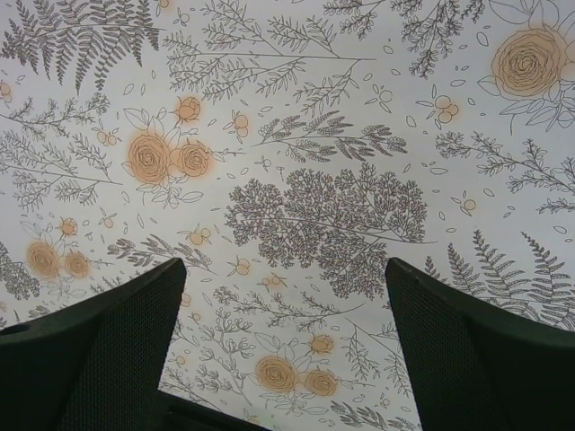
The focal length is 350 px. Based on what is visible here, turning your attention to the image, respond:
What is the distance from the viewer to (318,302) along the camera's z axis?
0.291 m

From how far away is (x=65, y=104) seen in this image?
0.303 m

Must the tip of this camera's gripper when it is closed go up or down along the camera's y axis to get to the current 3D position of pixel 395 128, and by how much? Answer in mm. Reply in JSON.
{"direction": "up", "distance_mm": 82}

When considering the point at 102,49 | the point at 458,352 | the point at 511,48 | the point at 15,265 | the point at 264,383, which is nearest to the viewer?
the point at 458,352

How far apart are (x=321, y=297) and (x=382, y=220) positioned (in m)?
0.081

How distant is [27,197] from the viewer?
340 mm

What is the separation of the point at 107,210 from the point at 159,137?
3.50 inches

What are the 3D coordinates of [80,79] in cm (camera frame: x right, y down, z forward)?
(-17.4, -11.8, 29.3)

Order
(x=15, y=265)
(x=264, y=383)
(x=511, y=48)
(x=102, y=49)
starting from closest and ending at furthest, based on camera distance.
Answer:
(x=511, y=48) → (x=102, y=49) → (x=264, y=383) → (x=15, y=265)

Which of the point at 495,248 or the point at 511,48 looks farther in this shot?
the point at 495,248

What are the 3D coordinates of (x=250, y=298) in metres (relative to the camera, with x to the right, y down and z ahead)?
(-0.033, 0.069, 0.307)

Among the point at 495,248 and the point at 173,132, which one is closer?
the point at 495,248

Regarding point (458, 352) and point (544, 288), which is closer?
point (458, 352)

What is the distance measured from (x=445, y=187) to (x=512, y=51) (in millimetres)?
91

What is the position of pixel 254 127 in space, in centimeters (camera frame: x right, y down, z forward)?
(-2.5, -7.0, 26.7)

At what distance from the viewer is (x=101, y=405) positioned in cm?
8.3

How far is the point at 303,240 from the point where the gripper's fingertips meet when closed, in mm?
132

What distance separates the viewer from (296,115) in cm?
25.8

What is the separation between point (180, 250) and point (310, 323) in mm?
130

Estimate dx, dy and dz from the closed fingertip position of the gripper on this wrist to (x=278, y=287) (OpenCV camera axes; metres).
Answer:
(-0.007, 0.038, 0.148)

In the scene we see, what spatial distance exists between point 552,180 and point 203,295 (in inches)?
11.05

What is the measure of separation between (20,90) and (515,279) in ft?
1.426

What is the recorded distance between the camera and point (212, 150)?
0.920 ft

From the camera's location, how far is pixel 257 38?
25.1 cm

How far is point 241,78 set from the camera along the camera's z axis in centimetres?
26.1

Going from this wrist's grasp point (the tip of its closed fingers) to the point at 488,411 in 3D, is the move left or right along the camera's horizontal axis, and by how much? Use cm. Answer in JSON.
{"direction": "right", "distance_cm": 4.3}

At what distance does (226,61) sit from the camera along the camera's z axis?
0.854ft
